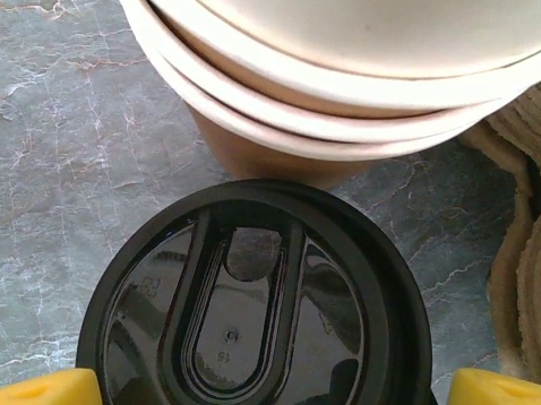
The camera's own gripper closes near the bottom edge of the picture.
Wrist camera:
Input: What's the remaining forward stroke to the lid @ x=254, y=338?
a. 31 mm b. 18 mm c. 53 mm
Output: b
